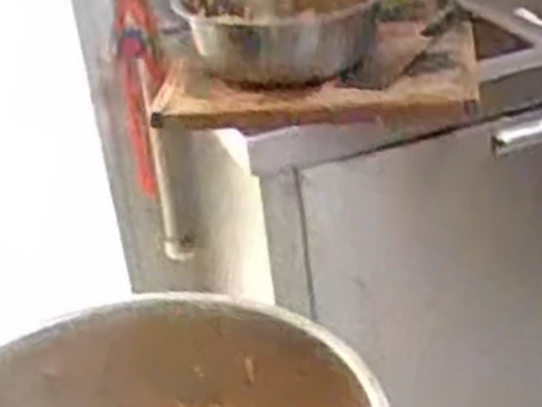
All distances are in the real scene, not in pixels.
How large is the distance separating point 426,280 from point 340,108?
37.5 centimetres

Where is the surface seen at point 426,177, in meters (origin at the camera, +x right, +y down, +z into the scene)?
(0.214, -0.036, 1.493)

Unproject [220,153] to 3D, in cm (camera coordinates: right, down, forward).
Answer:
(-6.7, -6.7, 146.4)

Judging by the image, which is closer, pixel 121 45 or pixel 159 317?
pixel 159 317

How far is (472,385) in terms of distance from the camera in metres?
1.714

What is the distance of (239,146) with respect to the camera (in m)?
1.390

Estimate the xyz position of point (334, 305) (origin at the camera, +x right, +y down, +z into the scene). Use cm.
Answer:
(9.1, 14.4, 155.9)

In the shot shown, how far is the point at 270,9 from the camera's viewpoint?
1525 millimetres

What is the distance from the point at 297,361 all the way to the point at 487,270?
85.7cm

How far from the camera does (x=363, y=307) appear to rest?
1577 millimetres

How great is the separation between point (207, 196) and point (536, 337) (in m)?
0.578

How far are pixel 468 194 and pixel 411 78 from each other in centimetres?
25.3

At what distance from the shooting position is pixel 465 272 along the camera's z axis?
1.628 meters

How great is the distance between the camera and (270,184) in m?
1.416

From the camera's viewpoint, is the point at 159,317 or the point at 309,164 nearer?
the point at 159,317

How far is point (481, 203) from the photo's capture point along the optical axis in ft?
5.130

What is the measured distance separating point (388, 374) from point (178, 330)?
851mm

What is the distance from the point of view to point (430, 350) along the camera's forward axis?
1.666 meters

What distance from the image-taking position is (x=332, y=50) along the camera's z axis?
1368 mm

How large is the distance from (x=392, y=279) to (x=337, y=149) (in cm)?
26.1

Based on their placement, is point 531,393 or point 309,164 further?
point 531,393

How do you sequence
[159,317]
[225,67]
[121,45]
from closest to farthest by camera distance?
[159,317]
[225,67]
[121,45]

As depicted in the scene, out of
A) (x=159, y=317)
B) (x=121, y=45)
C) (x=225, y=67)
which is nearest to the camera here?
(x=159, y=317)
